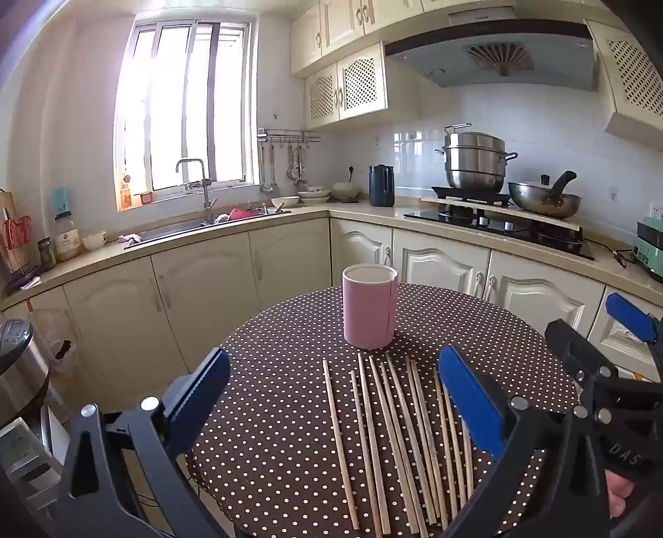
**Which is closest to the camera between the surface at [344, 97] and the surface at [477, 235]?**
surface at [477, 235]

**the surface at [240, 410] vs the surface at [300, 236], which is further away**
surface at [300, 236]

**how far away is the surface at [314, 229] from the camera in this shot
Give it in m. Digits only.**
1.2

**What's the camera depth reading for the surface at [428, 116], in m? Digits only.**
1.2

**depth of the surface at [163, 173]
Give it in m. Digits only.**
1.2

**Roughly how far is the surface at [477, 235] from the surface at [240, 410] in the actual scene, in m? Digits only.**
0.8

